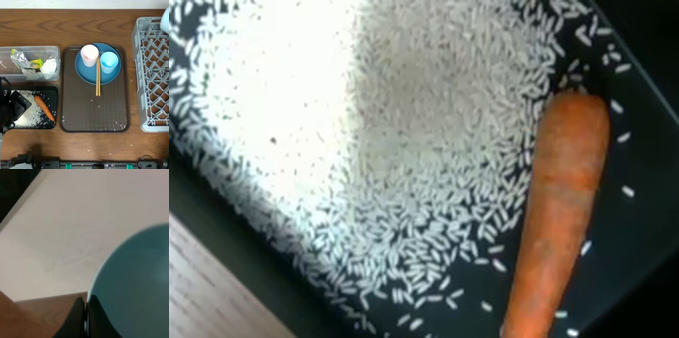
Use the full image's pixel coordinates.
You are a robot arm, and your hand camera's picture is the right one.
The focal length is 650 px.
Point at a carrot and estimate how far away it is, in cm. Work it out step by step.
Location: (552, 232)
Edge pixels: (520, 239), (581, 249)
Span in pixels = √((581 - 520)² + (249 - 239)²) = 62 px
Real span ≈ 2.5 cm
Depth = focal length × real span / span in pixels = 650 × 2.5 / 62 = 26.2 cm
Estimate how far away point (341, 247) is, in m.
0.27
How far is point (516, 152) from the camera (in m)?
0.27
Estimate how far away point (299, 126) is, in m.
0.26
